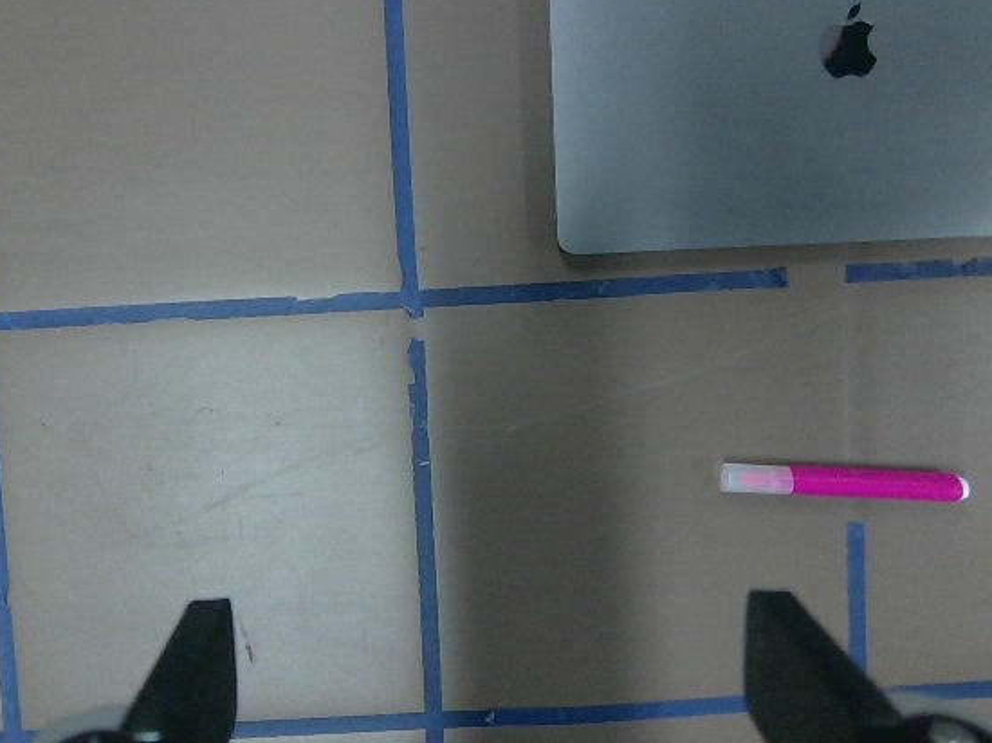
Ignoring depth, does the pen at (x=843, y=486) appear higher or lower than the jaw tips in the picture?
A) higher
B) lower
A) higher
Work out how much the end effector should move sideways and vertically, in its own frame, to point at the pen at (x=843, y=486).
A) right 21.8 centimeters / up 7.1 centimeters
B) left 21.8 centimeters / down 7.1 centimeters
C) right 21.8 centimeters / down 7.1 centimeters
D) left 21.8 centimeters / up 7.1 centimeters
C) right 21.8 centimeters / down 7.1 centimeters
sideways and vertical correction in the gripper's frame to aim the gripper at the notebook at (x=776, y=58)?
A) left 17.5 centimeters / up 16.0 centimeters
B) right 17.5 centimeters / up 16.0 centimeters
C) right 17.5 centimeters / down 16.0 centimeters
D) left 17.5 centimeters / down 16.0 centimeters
B) right 17.5 centimeters / up 16.0 centimeters
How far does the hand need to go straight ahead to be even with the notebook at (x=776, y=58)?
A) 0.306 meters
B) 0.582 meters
A) 0.306 meters
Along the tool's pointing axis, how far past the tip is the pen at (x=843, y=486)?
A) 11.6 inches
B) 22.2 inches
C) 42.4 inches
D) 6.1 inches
A) 11.6 inches
